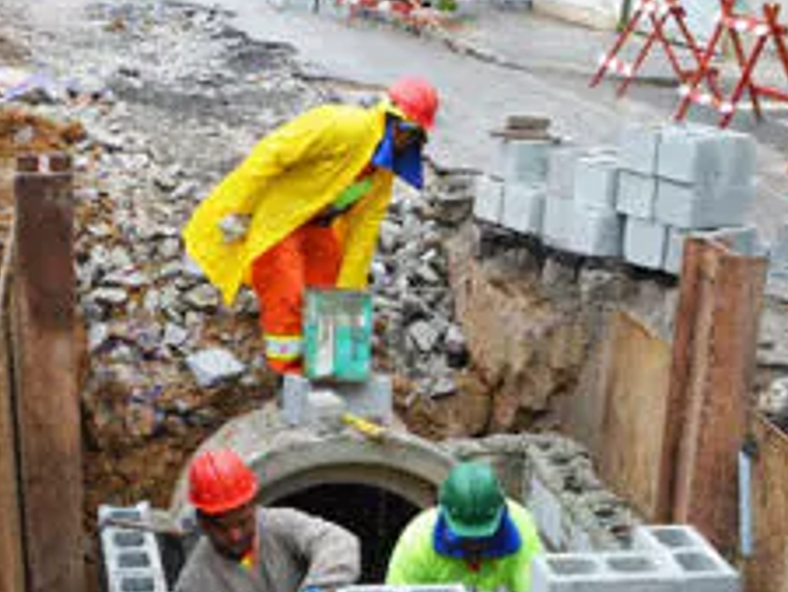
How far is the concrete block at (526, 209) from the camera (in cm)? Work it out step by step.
Edges: (523, 184), (524, 235)
Real span: about 24.9 cm
Span in the image = sqrt((524 - 523)^2 + (235 - 184)^2) = 51 px
Focal length: about 1620 px
Depth = focal length * real span / span in the image = 1620 * 24.9 / 51 = 790.9 cm
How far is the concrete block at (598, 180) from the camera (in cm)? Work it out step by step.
Edges: (595, 153), (595, 204)
Real span: about 24.2 cm
Span in the image = 204 - 153 = 51 px
Depth = focal length * real span / span in the image = 1620 * 24.2 / 51 = 768.7 cm
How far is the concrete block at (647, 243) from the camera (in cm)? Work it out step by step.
Edges: (645, 218), (645, 269)
Real span: about 23.2 cm
Span in the image = 269 - 218 = 51 px
Depth = focal length * real span / span in the image = 1620 * 23.2 / 51 = 736.9 cm
